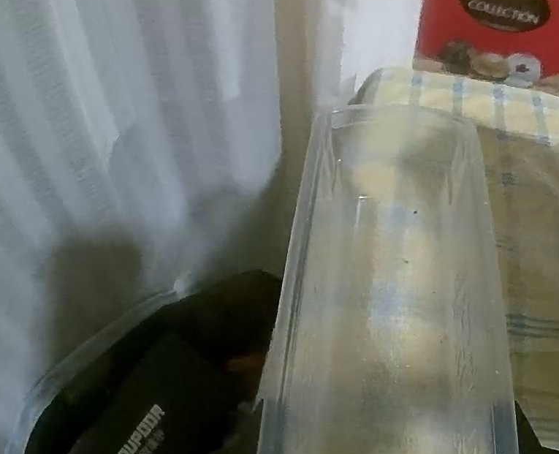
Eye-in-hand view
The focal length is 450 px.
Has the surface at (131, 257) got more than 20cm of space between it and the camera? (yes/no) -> yes
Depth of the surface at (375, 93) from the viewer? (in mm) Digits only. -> 299
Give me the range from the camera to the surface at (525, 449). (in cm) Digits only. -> 8.3
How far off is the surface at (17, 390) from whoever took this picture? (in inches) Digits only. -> 12.0
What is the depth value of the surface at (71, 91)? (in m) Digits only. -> 0.251
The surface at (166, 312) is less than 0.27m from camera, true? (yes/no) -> no
